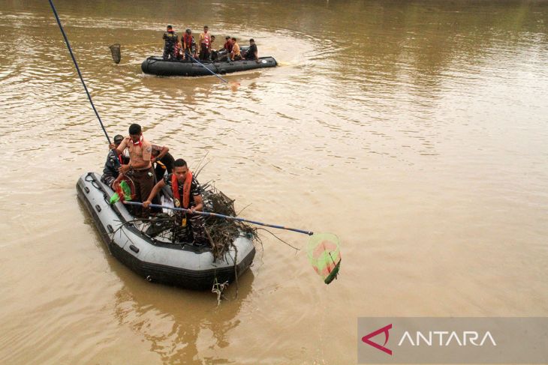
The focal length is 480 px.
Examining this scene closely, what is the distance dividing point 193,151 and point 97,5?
24559mm

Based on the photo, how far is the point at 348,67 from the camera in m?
18.0

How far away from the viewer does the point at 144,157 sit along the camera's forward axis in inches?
253

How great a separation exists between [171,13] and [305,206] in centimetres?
2536

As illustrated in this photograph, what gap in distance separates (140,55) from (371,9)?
861 inches

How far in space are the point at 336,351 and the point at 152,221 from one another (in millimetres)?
2764

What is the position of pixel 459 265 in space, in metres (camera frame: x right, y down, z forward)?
(2.55, 1.15, 6.64)

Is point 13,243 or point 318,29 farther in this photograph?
point 318,29

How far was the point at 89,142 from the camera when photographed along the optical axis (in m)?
10.2

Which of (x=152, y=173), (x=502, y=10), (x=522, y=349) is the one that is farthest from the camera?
(x=502, y=10)

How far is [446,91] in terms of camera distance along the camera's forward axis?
1511cm

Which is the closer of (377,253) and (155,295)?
(155,295)

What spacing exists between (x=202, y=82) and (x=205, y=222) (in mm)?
10415

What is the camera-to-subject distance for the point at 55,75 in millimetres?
14867

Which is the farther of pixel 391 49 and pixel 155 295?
pixel 391 49

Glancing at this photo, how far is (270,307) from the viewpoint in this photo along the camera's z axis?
5.78 meters

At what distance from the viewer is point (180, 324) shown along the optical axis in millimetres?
5441

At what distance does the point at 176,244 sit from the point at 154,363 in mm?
1385

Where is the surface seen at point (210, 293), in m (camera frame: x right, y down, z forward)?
(-0.76, 1.34, 5.81)

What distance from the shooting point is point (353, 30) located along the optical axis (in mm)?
26547

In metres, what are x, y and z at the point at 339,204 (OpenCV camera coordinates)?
(1.11, 0.38, 8.12)

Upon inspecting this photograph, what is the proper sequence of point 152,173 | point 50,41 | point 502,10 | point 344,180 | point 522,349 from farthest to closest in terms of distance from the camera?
point 502,10
point 50,41
point 344,180
point 152,173
point 522,349

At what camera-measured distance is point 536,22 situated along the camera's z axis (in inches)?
1229
